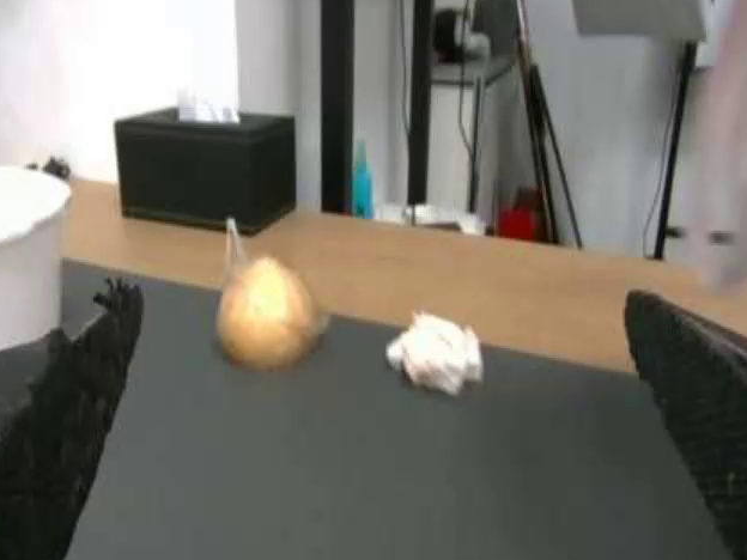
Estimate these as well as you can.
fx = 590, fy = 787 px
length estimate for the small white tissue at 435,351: 7 centimetres
